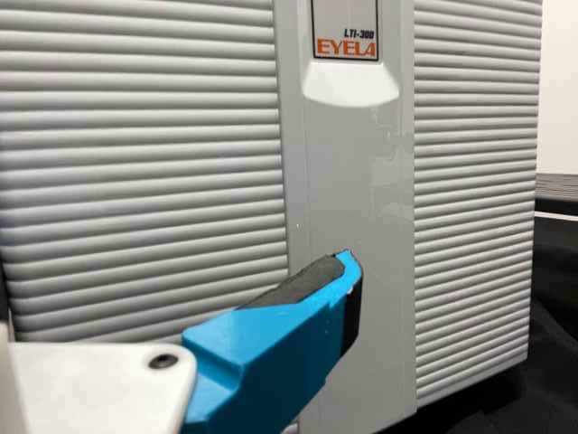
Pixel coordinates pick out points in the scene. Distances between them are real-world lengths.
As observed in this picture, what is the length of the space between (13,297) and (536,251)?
0.71 m

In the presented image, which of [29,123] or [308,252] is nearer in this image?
[29,123]

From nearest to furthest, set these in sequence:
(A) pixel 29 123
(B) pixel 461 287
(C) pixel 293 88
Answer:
1. (A) pixel 29 123
2. (C) pixel 293 88
3. (B) pixel 461 287

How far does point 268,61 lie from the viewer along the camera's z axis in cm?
19.6

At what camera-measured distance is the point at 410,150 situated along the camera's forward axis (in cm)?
23.4

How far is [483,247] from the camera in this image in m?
0.27

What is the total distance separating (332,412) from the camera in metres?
0.23

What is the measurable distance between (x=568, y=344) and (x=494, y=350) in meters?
0.10

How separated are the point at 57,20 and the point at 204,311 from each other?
0.14 metres

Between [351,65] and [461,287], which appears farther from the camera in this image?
[461,287]

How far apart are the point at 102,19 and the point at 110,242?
93mm

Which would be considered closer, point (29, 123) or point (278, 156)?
point (29, 123)

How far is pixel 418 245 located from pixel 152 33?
183 mm

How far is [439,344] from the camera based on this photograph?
0.864 ft

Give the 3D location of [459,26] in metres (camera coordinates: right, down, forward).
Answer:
(0.102, -0.110, 0.242)

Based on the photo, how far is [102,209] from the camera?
0.18 metres

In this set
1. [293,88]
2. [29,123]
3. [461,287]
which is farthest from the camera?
[461,287]

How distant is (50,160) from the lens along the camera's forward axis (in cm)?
16.7

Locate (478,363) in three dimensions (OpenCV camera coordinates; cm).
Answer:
(13.2, 10.3, 28.1)

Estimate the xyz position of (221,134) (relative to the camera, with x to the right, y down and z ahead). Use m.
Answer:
(-0.030, -0.037, 0.191)

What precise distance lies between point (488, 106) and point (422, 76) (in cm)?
5.5

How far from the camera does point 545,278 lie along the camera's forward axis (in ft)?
1.88

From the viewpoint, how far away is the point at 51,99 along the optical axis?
16.3 cm
